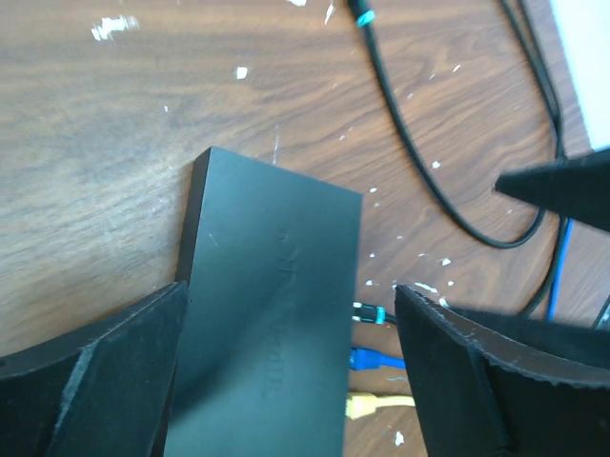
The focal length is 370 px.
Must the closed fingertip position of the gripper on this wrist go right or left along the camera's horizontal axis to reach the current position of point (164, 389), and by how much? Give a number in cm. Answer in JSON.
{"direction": "left", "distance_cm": 4.1}

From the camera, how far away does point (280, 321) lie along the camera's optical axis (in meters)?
0.192

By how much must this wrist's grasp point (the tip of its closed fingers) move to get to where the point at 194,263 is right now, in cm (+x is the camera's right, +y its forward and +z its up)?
(-4.5, 2.1, 1.0)

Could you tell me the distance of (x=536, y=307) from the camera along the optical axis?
0.397 m

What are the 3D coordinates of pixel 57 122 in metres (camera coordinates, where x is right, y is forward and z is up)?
(-0.114, 0.165, 0.049)

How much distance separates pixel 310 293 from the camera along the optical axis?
20.4cm

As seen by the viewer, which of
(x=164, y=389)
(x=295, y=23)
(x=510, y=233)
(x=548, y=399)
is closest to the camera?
(x=548, y=399)

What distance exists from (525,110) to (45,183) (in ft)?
1.533

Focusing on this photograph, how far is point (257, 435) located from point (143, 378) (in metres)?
0.093

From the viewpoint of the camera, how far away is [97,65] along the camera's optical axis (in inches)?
6.96

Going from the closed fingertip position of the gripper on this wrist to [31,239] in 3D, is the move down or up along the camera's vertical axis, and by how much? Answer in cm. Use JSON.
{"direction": "up", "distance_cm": 2.1}

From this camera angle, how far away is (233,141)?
0.213 m

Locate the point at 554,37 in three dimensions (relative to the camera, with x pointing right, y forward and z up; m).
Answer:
(0.331, 0.500, 0.264)

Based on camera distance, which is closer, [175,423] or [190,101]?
[175,423]

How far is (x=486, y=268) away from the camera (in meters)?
0.348

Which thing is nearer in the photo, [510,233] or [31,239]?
[31,239]

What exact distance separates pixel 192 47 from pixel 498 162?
315 millimetres

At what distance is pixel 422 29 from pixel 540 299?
0.975 ft

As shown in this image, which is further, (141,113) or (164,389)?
(141,113)

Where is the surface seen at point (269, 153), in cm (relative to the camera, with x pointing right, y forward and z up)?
(-2.5, 22.6, 4.7)

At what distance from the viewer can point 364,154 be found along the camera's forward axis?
0.892ft

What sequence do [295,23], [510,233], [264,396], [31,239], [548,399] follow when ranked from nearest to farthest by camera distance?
1. [548,399]
2. [31,239]
3. [264,396]
4. [295,23]
5. [510,233]

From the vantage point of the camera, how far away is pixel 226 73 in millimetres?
215

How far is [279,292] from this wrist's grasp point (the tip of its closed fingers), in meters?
0.046

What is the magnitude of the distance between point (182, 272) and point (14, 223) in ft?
0.232

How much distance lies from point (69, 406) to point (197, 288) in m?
0.095

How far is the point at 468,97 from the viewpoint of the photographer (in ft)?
1.183
